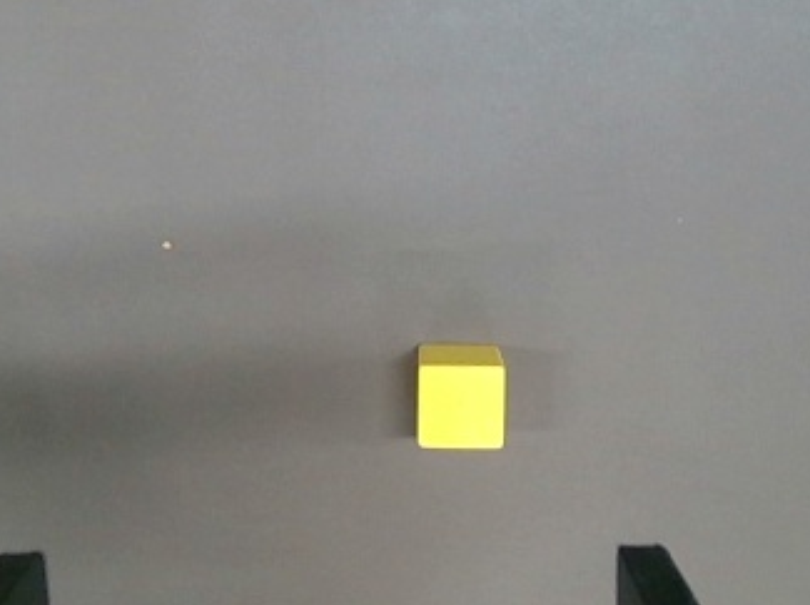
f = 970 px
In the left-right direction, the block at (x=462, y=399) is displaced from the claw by 2.0 inches to the right.
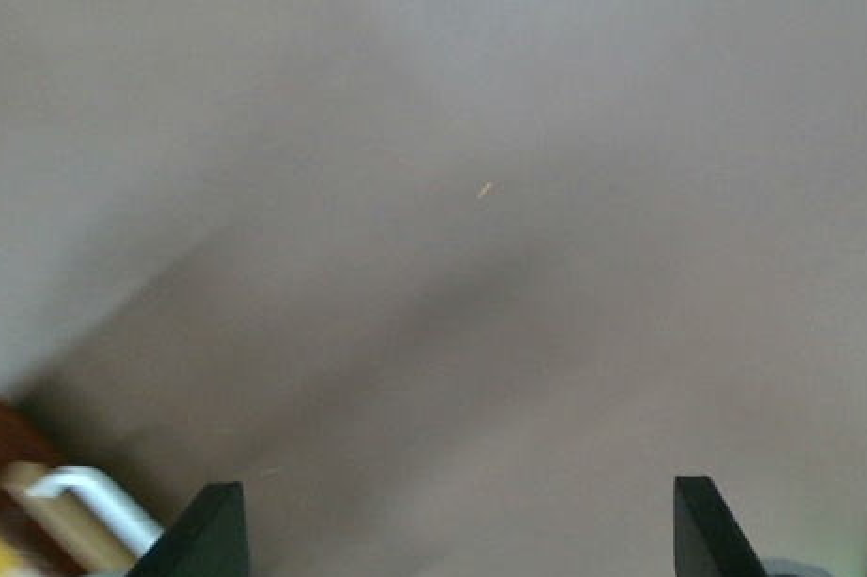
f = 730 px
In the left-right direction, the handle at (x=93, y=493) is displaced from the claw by 10.5 inches to the left.
